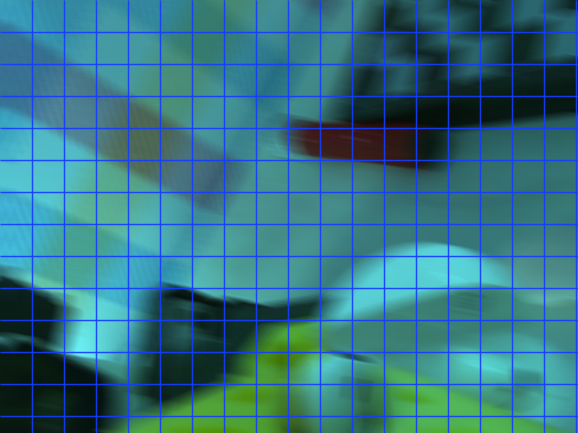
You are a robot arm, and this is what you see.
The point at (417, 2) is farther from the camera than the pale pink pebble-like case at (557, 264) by 20 cm.
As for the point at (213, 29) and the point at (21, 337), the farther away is the point at (213, 29).
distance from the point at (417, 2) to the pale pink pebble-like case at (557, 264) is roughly 32 cm
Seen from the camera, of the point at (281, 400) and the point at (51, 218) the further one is the point at (51, 218).
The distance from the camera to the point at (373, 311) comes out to 11 cm.
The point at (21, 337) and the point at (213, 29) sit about 70 cm from each other.
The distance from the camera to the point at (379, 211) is 48 cm.
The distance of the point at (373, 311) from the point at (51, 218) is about 67 cm.
